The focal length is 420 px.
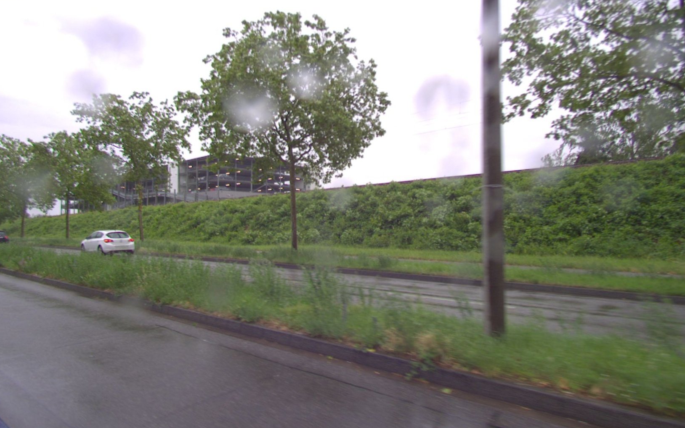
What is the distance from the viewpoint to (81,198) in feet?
120

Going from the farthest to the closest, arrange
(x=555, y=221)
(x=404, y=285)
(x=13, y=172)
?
(x=13, y=172) → (x=555, y=221) → (x=404, y=285)

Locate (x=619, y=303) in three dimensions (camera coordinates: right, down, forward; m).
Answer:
(6.41, 2.02, 9.95)

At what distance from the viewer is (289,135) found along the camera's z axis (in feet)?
64.8

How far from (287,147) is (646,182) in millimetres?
20526

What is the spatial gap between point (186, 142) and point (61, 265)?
20323mm

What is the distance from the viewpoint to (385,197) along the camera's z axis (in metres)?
36.9

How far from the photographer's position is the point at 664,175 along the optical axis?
25.0 metres

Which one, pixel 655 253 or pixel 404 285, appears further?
pixel 655 253

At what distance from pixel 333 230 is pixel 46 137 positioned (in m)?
28.7

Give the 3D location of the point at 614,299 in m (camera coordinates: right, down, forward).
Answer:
(6.14, 1.89, 9.72)

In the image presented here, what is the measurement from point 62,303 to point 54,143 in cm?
3254

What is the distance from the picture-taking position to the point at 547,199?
26488mm

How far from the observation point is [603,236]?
73.0 feet

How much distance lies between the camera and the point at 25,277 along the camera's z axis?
12.3 m

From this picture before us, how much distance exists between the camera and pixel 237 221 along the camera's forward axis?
43.4 m

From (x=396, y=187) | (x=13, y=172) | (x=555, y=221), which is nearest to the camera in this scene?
(x=555, y=221)

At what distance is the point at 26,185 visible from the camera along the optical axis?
4651cm

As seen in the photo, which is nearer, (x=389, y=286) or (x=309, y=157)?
(x=389, y=286)

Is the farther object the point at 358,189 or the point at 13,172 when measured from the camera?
the point at 13,172

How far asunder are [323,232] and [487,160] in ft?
101

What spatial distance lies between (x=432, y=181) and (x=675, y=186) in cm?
1585

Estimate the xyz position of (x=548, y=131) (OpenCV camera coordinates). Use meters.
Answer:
(6.23, -2.43, 13.01)
